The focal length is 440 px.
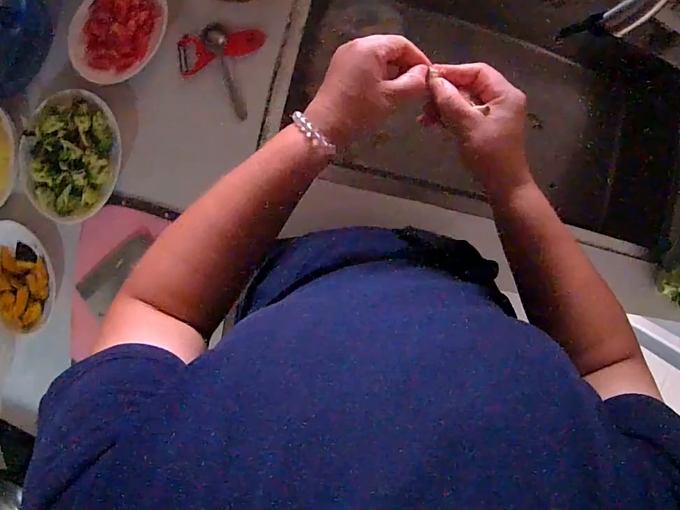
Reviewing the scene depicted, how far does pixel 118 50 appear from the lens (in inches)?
20.77

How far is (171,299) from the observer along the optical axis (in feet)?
1.01

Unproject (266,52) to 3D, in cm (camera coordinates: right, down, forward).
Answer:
(-10.4, -28.0, 55.2)

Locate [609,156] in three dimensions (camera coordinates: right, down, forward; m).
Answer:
(0.550, -0.194, 0.745)

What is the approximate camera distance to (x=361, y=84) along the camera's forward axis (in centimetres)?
30.3

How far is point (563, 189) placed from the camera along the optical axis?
819mm

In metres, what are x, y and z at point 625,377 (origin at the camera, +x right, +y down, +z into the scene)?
(0.228, 0.102, 0.284)

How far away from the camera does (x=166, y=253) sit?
0.31 meters

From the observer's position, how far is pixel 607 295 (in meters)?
0.32

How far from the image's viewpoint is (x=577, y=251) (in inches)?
13.01

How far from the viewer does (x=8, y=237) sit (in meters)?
0.57

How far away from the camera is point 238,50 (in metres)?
0.55

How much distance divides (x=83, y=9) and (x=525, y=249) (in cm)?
69.0
